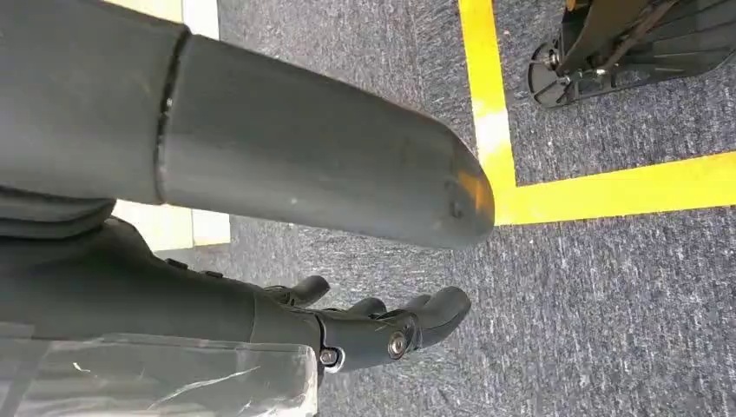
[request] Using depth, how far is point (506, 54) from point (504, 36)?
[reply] The distance is about 2.6 cm.
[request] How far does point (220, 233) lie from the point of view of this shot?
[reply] Its depth is about 123.9 cm.
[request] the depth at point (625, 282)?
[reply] 46.4 cm, roughly.
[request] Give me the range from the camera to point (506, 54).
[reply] Estimated at 55.9 cm.
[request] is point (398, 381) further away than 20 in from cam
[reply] Yes
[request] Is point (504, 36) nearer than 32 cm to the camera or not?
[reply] No
